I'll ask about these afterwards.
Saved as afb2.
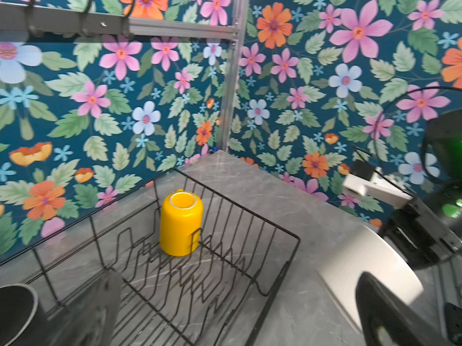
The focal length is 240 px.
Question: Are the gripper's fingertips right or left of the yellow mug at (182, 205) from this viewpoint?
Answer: right

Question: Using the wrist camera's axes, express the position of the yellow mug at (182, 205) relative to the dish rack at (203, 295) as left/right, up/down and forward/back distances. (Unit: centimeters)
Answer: left 4.5 / up 15.1 / forward 2.1

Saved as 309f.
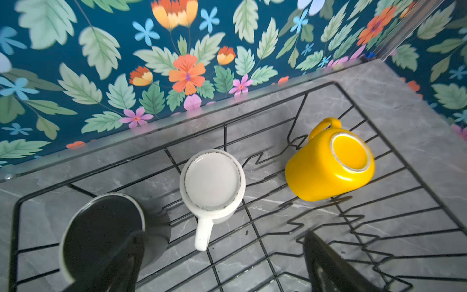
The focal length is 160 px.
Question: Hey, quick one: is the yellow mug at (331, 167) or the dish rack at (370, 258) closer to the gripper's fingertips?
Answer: yellow mug

